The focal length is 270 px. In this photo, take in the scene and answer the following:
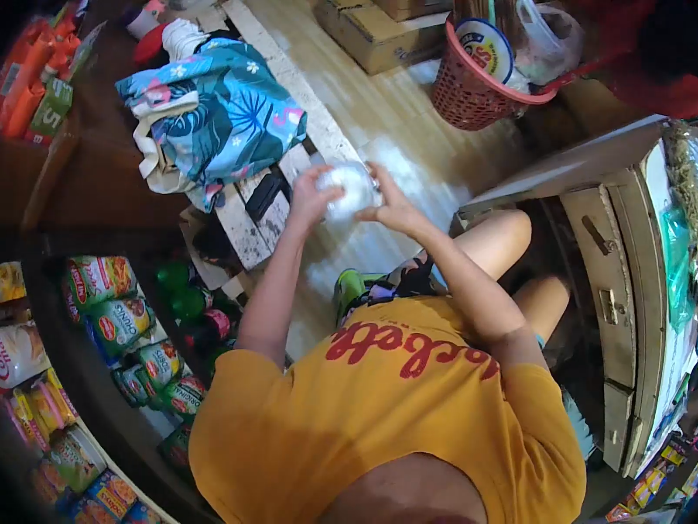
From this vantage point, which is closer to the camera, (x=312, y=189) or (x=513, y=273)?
(x=312, y=189)

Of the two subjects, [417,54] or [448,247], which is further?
[417,54]

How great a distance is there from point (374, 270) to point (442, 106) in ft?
2.168

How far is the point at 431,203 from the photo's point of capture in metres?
0.914

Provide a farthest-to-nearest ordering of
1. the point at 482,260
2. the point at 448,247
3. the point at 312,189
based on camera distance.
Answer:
the point at 482,260, the point at 312,189, the point at 448,247

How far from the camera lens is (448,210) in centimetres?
91.5

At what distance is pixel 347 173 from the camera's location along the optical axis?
17.34 inches

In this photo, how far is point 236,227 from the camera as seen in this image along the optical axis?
605mm

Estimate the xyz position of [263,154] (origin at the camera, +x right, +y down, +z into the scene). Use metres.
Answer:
(-0.196, -0.242, 0.553)

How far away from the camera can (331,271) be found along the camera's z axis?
37.51 inches

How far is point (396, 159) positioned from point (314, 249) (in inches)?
17.23

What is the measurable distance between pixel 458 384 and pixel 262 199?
1.824 ft

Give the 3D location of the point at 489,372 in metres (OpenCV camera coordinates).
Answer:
(0.136, 0.109, 0.220)

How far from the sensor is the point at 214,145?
440 millimetres

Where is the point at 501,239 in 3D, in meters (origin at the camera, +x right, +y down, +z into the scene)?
(0.298, -0.044, 0.461)

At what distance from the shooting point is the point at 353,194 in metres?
0.450

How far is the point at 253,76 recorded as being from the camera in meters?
0.448

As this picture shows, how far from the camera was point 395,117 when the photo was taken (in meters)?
0.895

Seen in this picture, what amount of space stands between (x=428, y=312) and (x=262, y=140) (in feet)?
1.597

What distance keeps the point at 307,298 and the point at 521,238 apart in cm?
73.6

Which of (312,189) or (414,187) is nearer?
(312,189)

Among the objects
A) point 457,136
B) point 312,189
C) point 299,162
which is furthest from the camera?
point 457,136

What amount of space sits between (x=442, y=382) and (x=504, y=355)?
0.490ft
